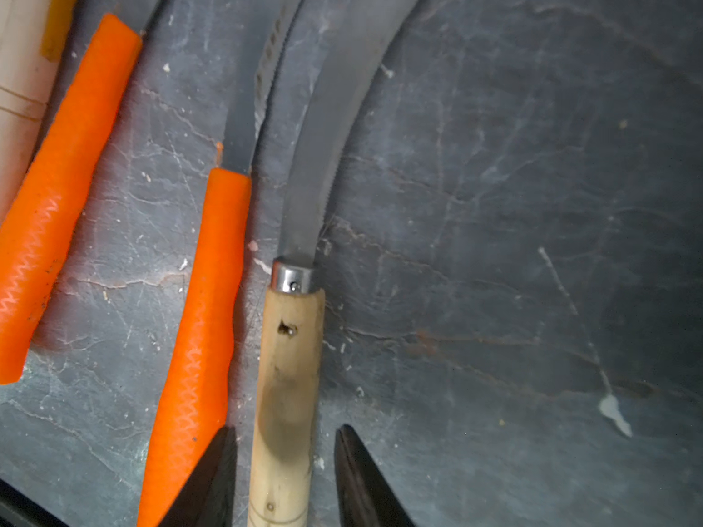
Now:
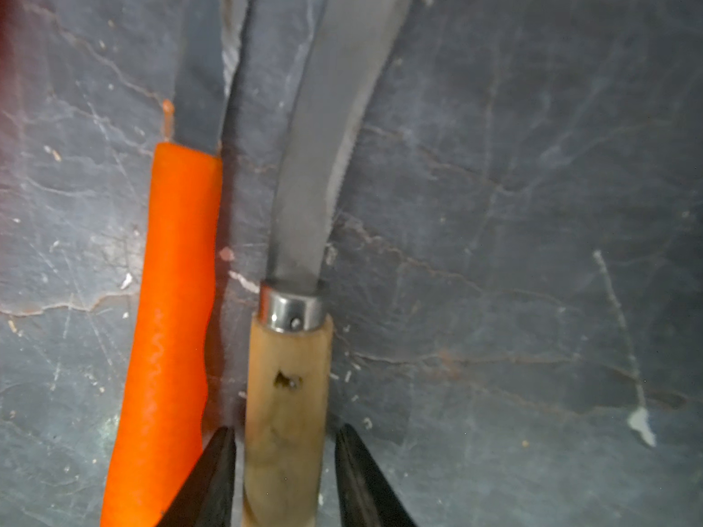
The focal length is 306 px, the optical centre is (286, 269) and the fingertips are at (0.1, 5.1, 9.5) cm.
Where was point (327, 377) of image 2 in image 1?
[319, 333]
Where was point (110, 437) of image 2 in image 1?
[159, 389]
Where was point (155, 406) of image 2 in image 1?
[195, 348]
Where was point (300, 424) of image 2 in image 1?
[296, 364]
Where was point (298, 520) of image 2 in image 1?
[293, 449]
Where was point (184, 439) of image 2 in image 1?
[214, 382]
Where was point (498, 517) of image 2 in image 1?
[486, 500]
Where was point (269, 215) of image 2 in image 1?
[281, 215]
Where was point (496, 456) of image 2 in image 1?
[476, 434]
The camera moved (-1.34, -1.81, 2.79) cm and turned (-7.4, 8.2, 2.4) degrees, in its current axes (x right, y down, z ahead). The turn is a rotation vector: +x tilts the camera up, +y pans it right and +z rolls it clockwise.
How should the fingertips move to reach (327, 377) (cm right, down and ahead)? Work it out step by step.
Same point in image 1: (319, 333)
Lens distortion: small
Without the rotation = (319, 333) rotated by (7.4, -8.2, -2.4) degrees = (277, 292)
Shift in y = 292 - 377 = -85 px
Pixels from centre = 292 - 269 = 23 px
Depth = (focal length * move down - pixels from centre * move ahead) / shift = (306 * (-1.81) - 23 * 2.79) / (-85) = (-553.86 - 64.17) / (-85) = -618.03 / (-85) = 7.3 cm
Right of the camera ≈ 1.0 cm
Down from the camera ≈ 2.4 cm
Offset = (right, down, depth) - fingertips = (1.0, 2.4, 7.3) - (0.1, 5.1, 9.5) = (0.9, -2.7, -2.2) cm
Between the fingers? no
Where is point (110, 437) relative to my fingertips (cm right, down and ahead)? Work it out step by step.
Same point in image 1: (159, 389)
Lens distortion: small
Without the rotation = (159, 389) rotated by (7.4, -8.2, -2.4) degrees = (116, 358)
Shift in y = 358 - 437 = -79 px
Pixels from centre = 358 - 269 = 89 px
Depth = (focal length * move down - pixels from centre * move ahead) / shift = (306 * (-1.81) - 89 * 2.79) / (-79) = (-553.86 - 248.31) / (-79) = -802.17 / (-79) = 10.2 cm
Right of the camera ≈ -5.9 cm
Down from the camera ≈ 5.3 cm
Offset = (right, down, depth) - fingertips = (-5.9, 5.3, 10.2) - (0.1, 5.1, 9.5) = (-6.0, 0.2, 0.7) cm
Between the fingers? no
